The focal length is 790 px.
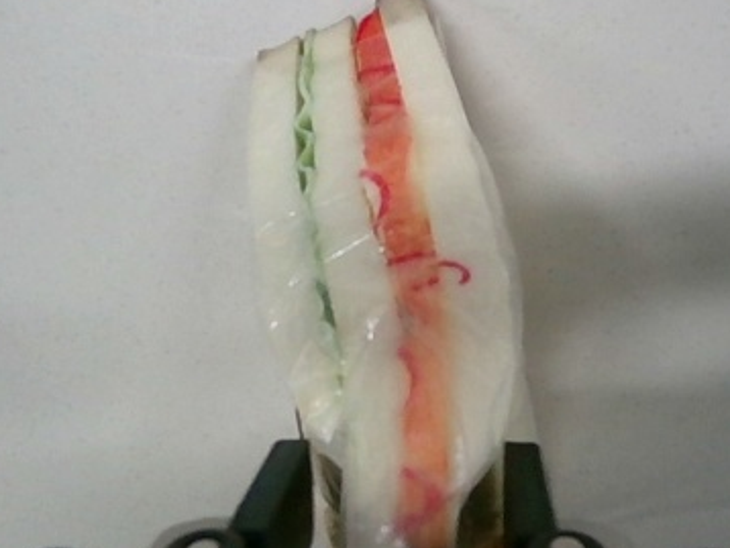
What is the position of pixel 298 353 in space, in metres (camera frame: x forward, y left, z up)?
(0.153, 0.012, -0.015)

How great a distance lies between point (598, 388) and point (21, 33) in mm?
186

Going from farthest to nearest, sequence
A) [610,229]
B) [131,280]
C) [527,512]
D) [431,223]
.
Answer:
1. [131,280]
2. [610,229]
3. [431,223]
4. [527,512]

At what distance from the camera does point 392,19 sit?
18.0cm

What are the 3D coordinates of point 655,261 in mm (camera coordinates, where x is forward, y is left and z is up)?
(205, -78, 3)

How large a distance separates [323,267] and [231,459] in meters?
0.109

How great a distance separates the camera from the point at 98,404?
24.8cm

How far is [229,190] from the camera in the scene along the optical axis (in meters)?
0.224

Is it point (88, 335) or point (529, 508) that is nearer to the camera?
point (529, 508)

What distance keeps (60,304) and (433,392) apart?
0.468ft

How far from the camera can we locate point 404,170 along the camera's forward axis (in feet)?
0.512

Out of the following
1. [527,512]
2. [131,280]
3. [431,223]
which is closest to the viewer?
[527,512]

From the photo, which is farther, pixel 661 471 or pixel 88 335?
pixel 88 335

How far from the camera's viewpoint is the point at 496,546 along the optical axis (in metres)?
0.145

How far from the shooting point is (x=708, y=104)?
19.3cm

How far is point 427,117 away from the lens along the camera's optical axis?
160 millimetres

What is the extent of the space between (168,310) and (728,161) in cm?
16.1

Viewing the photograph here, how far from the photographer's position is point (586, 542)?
0.382ft

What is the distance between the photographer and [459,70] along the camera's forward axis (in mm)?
203

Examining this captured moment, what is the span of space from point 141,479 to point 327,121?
138mm

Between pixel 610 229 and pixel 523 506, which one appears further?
pixel 610 229

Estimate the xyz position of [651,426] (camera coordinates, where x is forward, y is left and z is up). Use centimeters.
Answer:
(21.6, -8.0, -4.3)
